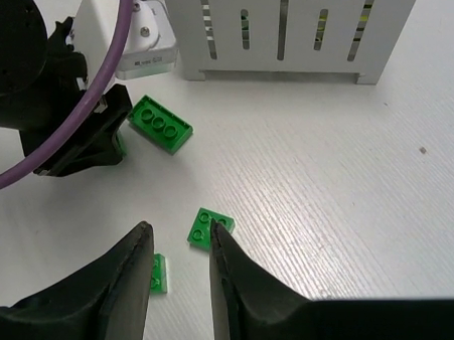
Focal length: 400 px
Input: Suppose you stand behind the camera facing the same way. Which shoulder, left or right, is the small green block seen at x=149, y=117 farther from?
Output: right
Input: If y coordinates were measured upward from the bottom edge of the photo, which of the square green brick seen at x=160, y=278 or the small green block seen at x=149, y=117 would have the smaller y?
Output: the square green brick
Input: After exchanging the two side halves of this picture, would the right half contain the small green block seen at x=149, y=117?
Output: yes
Input: If you convert top-origin pixel y to y-up coordinates using y' = height - y, which has the smaller y', the square green brick seen at x=160, y=278 or the small green block seen at x=149, y=117?
Output: the square green brick
